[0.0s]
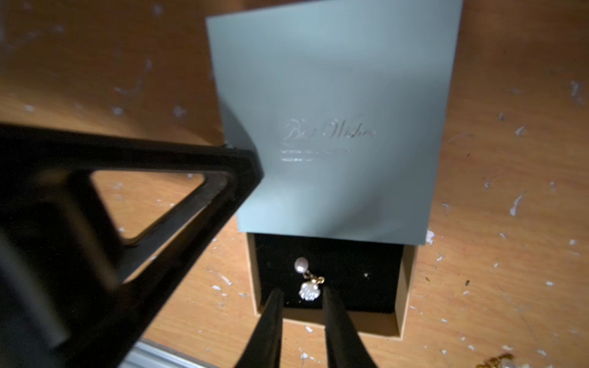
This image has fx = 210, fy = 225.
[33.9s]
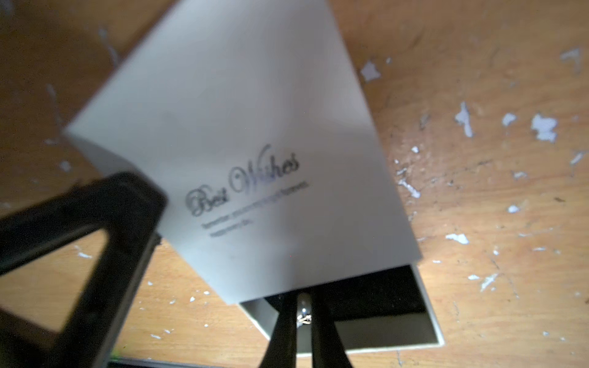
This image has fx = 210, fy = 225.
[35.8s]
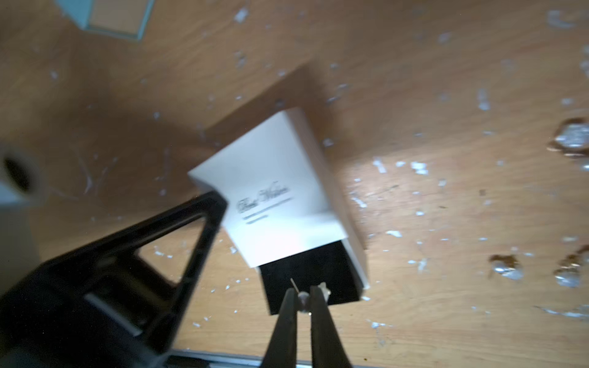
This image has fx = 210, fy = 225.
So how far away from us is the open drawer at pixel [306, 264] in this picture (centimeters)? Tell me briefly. Approximately 14.0 centimetres.
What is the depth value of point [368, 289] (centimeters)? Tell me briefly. Around 17.8 centimetres.
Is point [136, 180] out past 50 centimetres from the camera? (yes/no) no
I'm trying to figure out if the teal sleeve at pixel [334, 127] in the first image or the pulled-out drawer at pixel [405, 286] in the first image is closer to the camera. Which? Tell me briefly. The nearer one is the teal sleeve.
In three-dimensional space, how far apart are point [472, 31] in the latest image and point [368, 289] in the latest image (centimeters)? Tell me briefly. Somewhere around 17.5 centimetres.
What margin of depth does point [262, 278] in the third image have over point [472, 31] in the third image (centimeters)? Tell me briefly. About 5.0 centimetres.
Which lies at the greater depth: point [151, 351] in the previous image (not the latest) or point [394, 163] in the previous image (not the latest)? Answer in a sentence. Point [151, 351] in the previous image (not the latest) is more distant.
